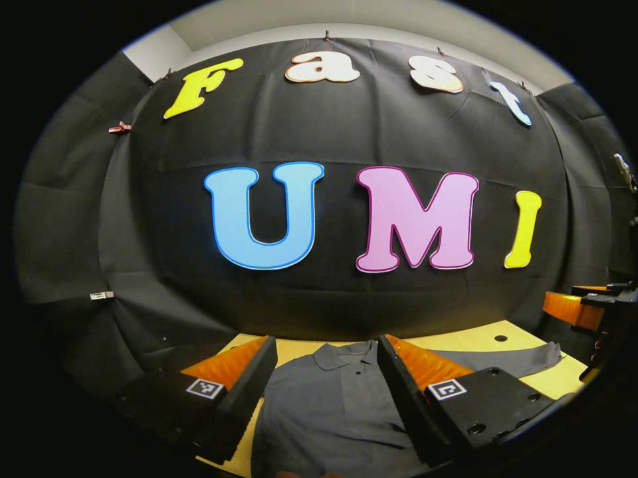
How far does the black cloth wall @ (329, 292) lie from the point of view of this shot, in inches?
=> around 22.7 in
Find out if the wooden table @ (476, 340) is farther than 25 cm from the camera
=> yes
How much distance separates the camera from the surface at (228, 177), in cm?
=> around 52.3 cm
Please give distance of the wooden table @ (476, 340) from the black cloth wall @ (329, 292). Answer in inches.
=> around 22.3 in
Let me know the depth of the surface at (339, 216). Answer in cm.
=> around 52.5 cm
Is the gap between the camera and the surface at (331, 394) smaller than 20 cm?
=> no
